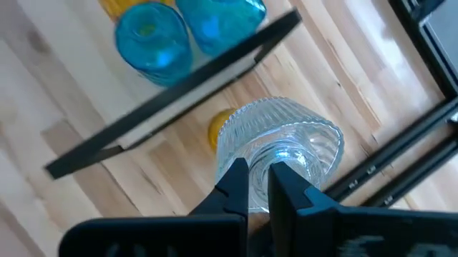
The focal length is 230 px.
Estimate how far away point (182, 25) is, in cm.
20.4
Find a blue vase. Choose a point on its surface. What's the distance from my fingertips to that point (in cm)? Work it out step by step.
Where the fingertips would meet: at (256, 168), depth ≈ 10.9 cm
Blue vase: at (152, 36), depth ≈ 19.1 cm
Ahead = object depth - fingertip depth = 19.1 - 10.9 = 8.2 cm
Right of the fingertips ≈ -7.8 cm
Down from the fingertips ≈ -9.5 cm
Distance = √(ahead² + right² + down²) = √(8.2² + (-7.8)² + (-9.5)²) = 14.8 cm
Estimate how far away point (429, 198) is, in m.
0.370
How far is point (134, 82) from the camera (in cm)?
28.3
